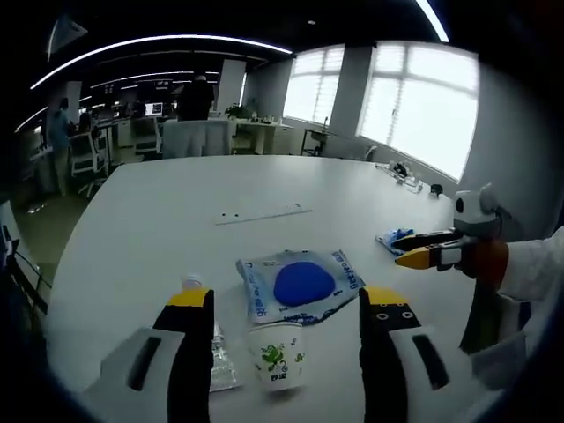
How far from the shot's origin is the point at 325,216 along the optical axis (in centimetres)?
55.6

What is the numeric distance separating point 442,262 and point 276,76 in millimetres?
5668

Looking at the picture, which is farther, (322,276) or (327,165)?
(327,165)

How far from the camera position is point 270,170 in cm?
83.0

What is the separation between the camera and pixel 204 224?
41.8 cm

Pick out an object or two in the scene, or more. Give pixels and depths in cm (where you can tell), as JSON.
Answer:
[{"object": "clear plastic bottle", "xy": [216, 348]}, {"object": "small white paper cup", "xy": [278, 357], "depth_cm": 15.1}, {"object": "thin long strip", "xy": [264, 214], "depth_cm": 50.4}, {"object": "large white table", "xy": [176, 220], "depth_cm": 40.5}, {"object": "small blue wrapper", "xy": [392, 238]}]

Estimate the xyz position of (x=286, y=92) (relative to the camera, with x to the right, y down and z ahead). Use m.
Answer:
(-0.007, -2.980, 4.054)

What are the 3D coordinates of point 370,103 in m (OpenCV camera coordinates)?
(1.302, -1.650, 2.346)

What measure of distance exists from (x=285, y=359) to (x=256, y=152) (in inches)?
163.82

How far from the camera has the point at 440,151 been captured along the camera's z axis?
1616 millimetres

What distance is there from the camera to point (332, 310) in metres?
0.265

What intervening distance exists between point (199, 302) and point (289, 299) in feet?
0.683

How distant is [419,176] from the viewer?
1.490m

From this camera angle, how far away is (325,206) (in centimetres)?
61.1

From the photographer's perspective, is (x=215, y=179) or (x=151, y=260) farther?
(x=215, y=179)

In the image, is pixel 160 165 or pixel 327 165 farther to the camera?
pixel 327 165

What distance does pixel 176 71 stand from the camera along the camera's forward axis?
3.509 meters

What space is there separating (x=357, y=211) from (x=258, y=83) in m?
6.377
